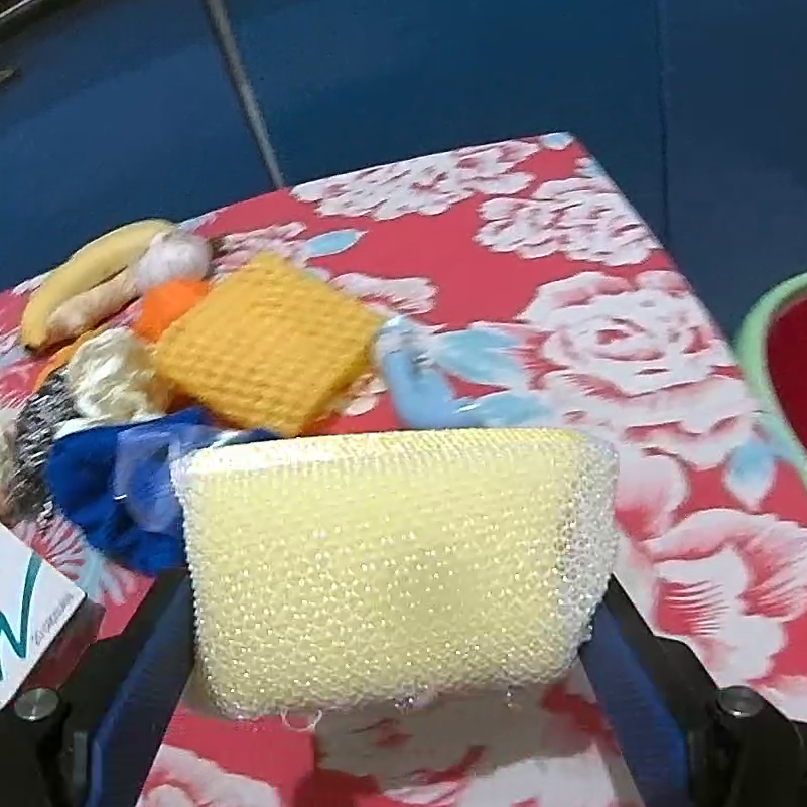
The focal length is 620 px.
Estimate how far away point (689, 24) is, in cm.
55.5
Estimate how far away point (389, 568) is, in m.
0.103
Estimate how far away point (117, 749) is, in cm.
6.7
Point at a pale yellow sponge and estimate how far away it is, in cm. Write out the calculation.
Position in the image: (386, 565)
Endpoints: (391, 432), (420, 699)
Size in the image = sqrt((420 - 391)^2 + (699 - 432)^2) = 269 px
Physical size ≈ 4.9 cm
Distance from the camera = focal length * physical size / size in the image = 620 * 4.9 / 269 = 11.3 cm
